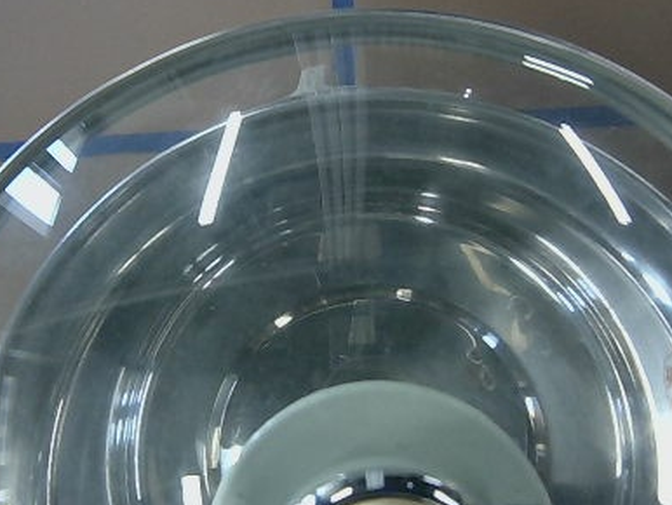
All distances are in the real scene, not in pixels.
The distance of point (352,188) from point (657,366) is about 9.4 centimeters.
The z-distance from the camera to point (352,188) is 22.3 centimeters.
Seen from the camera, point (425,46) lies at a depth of 21.3 centimeters.
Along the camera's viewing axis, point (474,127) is 21.5 centimeters out.
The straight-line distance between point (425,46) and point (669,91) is 19.5 centimeters.
